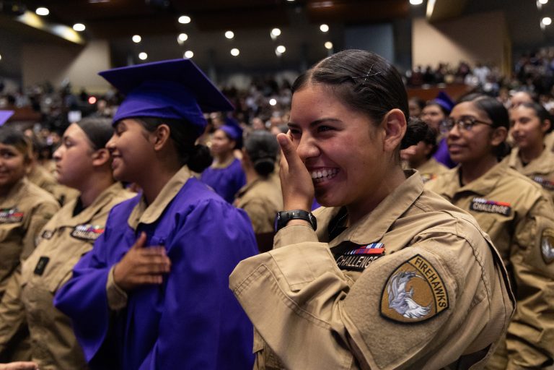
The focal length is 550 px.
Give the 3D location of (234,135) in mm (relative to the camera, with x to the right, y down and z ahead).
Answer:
(-520, -609, 6750)

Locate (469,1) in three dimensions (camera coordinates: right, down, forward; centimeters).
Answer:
(651, -622, 1855)

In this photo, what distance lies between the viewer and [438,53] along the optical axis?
20.1m

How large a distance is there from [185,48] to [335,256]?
2265 centimetres

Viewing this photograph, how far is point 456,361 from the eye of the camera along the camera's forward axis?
4.47 feet

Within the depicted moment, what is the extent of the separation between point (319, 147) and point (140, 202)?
1.19 meters

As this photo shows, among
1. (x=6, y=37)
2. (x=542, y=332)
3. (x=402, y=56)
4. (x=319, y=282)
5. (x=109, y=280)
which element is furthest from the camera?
(x=402, y=56)

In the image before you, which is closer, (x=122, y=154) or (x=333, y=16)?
(x=122, y=154)

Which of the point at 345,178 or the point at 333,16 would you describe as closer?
the point at 345,178

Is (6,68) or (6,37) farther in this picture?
(6,68)

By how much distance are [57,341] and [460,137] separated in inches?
93.9

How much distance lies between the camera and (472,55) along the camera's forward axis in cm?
2009

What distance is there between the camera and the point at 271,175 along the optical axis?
15.9 ft

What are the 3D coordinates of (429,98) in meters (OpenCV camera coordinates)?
(4.48, -2.53, 16.08)

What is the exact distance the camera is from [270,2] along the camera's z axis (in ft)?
57.4

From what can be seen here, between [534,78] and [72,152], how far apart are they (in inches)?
578

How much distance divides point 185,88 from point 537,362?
2.07 metres

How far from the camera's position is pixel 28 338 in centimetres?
321

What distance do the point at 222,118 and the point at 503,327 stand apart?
7.21 meters

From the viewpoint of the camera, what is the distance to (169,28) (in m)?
19.4

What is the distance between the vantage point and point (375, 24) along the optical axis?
1923 cm

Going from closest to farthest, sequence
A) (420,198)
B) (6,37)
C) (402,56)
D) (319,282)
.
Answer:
(319,282) → (420,198) → (6,37) → (402,56)

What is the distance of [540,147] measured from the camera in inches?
190
